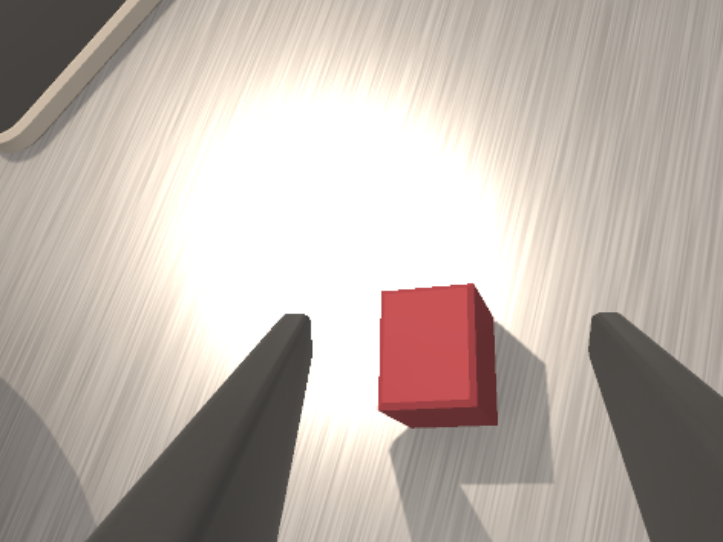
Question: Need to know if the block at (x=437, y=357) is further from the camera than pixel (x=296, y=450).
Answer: no

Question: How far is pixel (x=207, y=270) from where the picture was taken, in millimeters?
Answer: 166 mm

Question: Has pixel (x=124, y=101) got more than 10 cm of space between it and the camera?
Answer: yes

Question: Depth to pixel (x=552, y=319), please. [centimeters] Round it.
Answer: 13 cm

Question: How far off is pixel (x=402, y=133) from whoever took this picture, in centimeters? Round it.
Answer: 16 cm

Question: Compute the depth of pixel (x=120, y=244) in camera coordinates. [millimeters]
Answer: 178 mm

